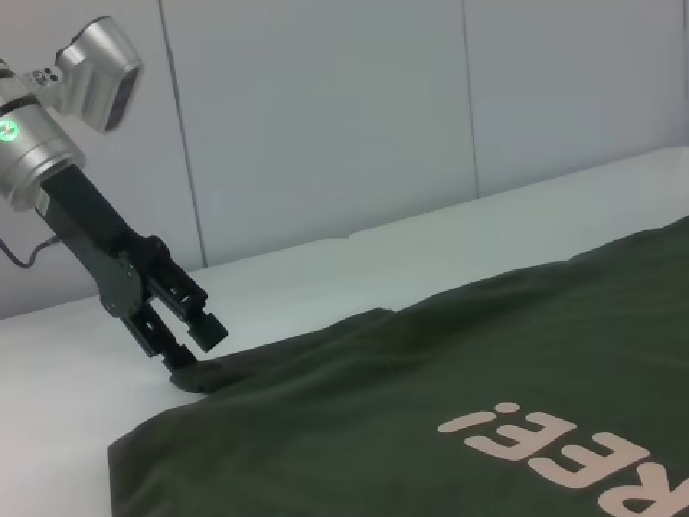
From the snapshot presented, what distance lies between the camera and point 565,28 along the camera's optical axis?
3.848 feet

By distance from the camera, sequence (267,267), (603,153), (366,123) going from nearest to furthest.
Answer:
(267,267) < (366,123) < (603,153)

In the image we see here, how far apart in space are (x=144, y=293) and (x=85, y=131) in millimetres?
370

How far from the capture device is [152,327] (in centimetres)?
58.8

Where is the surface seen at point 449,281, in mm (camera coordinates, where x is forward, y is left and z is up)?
(761, -91, -20)

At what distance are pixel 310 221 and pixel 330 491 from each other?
62.0cm

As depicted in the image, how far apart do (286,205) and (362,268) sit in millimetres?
184

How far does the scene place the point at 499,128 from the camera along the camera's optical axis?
1.14m

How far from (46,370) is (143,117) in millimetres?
327

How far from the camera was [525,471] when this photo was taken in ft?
1.34

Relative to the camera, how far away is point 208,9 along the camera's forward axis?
918 mm

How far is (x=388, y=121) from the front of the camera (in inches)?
41.30

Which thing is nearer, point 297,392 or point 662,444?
point 662,444

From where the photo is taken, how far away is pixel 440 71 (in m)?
1.08

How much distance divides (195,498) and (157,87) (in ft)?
1.90

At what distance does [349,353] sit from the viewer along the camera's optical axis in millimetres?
575

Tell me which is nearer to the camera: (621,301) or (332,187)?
(621,301)

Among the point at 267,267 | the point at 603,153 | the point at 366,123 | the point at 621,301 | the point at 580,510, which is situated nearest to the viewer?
the point at 580,510

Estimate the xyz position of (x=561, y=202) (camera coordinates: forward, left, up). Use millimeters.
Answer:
(1030, -255, 66)

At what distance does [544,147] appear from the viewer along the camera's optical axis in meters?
1.18

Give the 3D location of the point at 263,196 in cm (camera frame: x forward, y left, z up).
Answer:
(97.8, 9.1, 7.0)

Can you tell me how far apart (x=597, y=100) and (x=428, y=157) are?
29.5 cm

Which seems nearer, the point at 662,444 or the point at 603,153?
the point at 662,444
